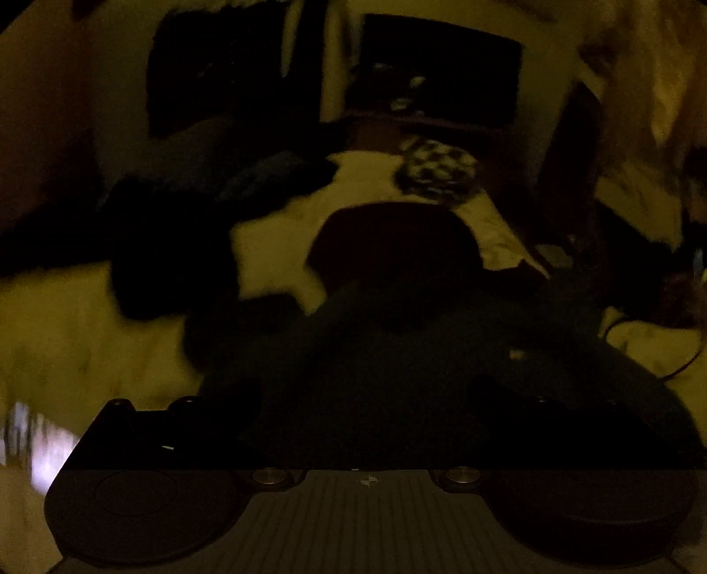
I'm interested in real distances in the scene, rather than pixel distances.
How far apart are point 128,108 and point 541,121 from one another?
313.5 centimetres

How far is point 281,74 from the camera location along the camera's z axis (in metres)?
1.637

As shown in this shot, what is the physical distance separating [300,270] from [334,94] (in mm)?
1650

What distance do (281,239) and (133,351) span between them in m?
0.387

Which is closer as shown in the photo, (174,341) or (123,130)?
(174,341)

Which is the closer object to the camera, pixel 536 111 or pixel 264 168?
pixel 264 168

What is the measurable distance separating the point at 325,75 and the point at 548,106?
1543 millimetres

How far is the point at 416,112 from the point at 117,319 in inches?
78.08

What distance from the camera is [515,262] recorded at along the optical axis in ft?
2.021

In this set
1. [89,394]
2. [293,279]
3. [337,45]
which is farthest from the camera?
[337,45]

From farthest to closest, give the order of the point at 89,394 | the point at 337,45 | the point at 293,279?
the point at 337,45 > the point at 293,279 > the point at 89,394

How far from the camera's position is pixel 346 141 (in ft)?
5.885

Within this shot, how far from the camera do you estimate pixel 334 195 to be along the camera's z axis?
0.830 m

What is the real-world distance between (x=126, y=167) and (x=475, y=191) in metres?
2.620

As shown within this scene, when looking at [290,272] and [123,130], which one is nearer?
[290,272]

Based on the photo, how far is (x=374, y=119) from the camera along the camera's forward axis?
176.8 cm

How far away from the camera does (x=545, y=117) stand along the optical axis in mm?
1828

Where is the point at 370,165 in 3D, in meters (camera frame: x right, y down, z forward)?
(0.017, -0.465, 1.034)

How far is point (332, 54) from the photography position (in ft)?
5.123

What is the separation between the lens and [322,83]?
5.493 ft

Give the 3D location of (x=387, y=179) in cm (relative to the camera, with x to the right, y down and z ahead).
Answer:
(7.0, -39.7, 98.8)

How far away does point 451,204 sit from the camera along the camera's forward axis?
0.877 m

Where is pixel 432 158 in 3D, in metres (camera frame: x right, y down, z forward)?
(0.202, -0.438, 0.906)
